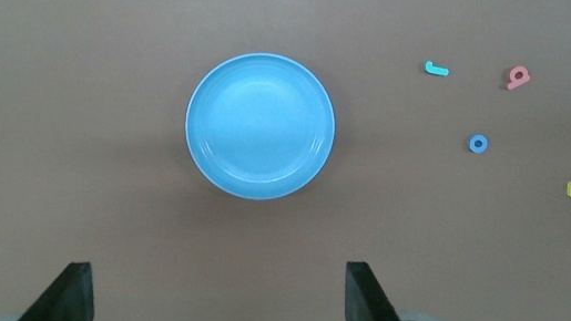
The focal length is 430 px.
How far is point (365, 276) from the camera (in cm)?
13.5
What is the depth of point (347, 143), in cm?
59.5
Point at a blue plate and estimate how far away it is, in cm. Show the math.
Pixel: (259, 123)
Opposite edges: (185, 126), (334, 126)
Span in the image = 334 - 185 = 149 px
Real span ≈ 19.6 cm
Depth = focal length · real span / span in the image = 430 · 19.6 / 149 = 56.6 cm
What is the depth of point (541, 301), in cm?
62.2
